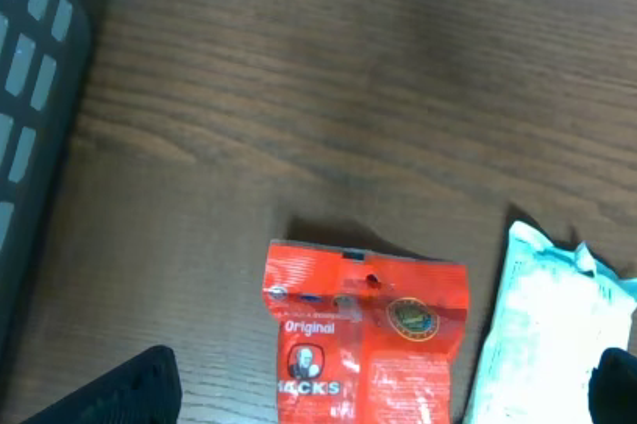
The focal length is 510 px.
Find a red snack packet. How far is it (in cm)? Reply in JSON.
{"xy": [369, 307], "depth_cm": 26.2}
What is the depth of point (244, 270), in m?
0.286
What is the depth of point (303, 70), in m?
0.306
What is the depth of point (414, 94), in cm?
31.0
